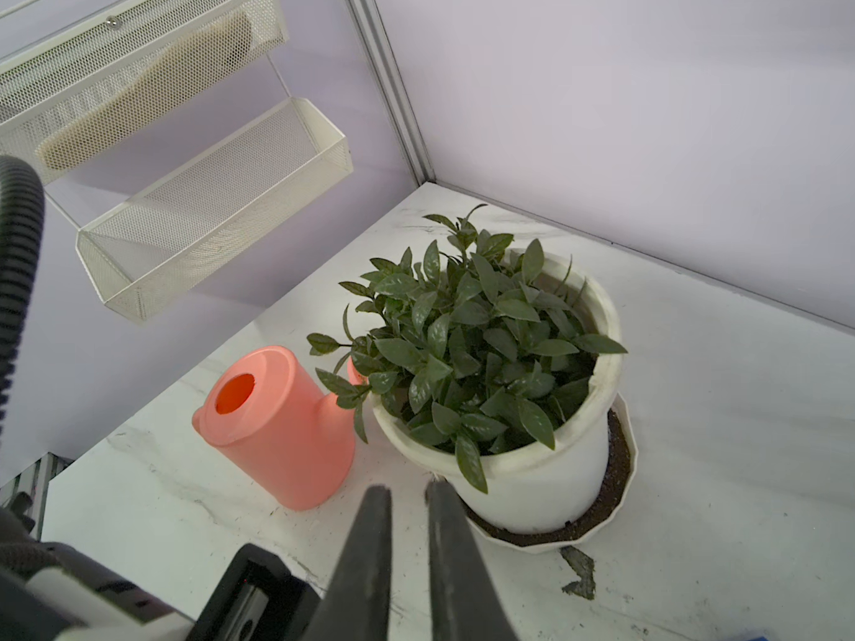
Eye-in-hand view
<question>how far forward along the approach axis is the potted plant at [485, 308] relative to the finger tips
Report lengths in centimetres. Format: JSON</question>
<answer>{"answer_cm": 14.5}</answer>
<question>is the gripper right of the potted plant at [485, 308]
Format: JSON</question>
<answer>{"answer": false}</answer>
